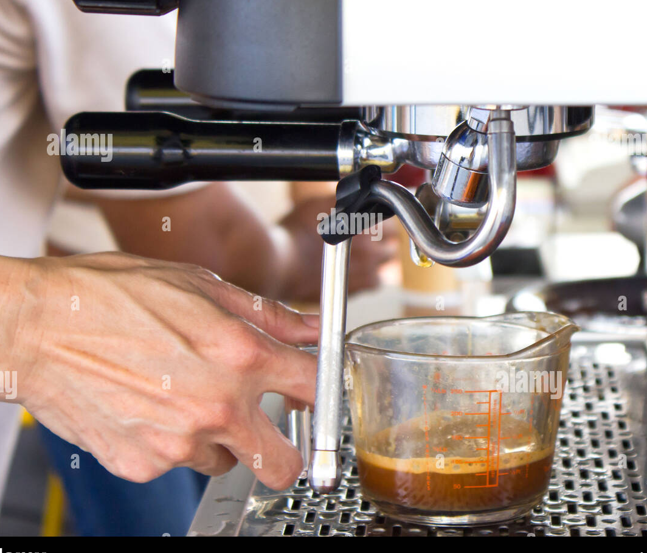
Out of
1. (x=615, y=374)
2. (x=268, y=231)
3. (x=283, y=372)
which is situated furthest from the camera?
(x=268, y=231)

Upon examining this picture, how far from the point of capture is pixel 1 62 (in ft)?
2.46

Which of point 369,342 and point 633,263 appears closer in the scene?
point 369,342

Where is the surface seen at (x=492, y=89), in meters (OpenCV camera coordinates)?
(0.06, -0.07, 0.29)

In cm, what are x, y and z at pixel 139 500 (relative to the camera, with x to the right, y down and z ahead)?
(-23, 28, 104)

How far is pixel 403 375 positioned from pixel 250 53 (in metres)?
0.20

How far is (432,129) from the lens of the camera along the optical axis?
36 centimetres

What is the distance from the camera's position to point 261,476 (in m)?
0.44

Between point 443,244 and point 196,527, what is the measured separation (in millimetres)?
234

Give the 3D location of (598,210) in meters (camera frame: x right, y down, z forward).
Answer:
(0.83, -0.20, 2.42)

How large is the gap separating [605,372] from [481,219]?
1.13ft

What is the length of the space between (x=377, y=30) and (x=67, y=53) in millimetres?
555

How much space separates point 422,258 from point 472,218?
0.04 m

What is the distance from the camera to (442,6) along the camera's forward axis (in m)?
0.29

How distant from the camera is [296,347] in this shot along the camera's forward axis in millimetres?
452

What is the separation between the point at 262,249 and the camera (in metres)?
1.04

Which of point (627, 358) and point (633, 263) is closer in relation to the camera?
point (627, 358)

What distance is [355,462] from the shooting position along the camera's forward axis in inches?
21.3

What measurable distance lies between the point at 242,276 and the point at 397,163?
676 millimetres

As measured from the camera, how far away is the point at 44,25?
0.74 meters

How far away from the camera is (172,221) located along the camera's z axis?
3.18ft

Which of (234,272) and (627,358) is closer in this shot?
(627,358)

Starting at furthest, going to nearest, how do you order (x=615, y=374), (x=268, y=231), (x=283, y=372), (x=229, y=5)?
1. (x=268, y=231)
2. (x=615, y=374)
3. (x=283, y=372)
4. (x=229, y=5)
